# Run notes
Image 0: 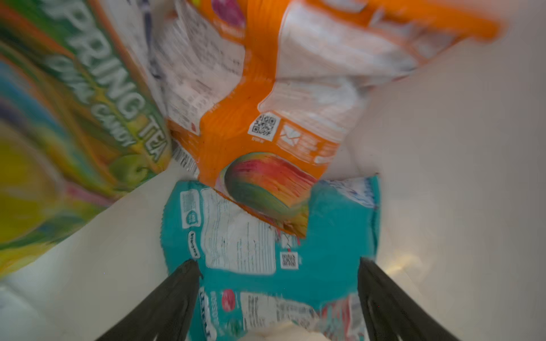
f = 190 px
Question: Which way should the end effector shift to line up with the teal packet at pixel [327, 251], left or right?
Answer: right

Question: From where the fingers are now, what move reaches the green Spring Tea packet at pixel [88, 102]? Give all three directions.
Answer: left: 7.1 cm / up: 7.4 cm / forward: 1.2 cm

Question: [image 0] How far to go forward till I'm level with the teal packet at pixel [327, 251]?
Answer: 2.8 cm

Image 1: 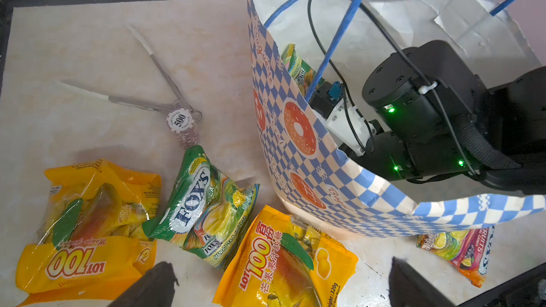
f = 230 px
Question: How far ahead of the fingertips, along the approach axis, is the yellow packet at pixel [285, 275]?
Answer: 12.6 cm

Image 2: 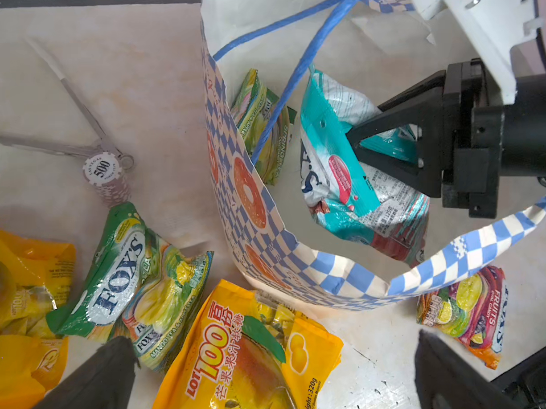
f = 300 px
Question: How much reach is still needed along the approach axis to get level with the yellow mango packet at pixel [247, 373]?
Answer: 11.7 cm

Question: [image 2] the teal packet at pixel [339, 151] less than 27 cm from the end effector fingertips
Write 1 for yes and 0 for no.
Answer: 1

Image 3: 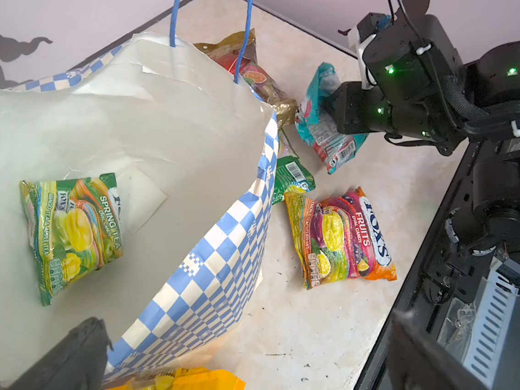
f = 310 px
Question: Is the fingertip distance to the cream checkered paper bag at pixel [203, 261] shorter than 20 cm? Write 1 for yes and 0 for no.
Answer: 1

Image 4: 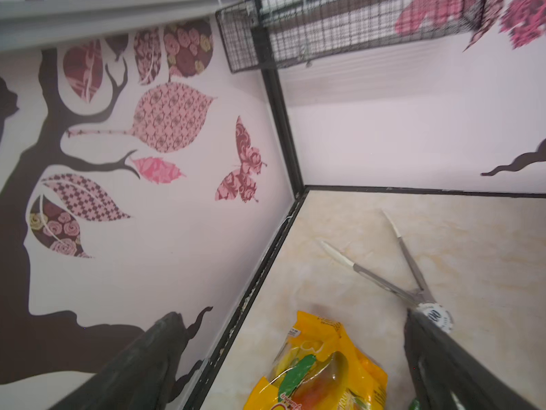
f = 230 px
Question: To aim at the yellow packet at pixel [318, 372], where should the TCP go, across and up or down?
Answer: right: 3.4 cm / down: 21.7 cm

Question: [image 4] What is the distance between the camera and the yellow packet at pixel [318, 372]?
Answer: 27.9 cm

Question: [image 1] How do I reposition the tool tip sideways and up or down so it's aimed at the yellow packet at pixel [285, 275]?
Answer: right: 0.8 cm / down: 17.9 cm

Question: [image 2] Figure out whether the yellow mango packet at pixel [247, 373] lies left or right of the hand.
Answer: left

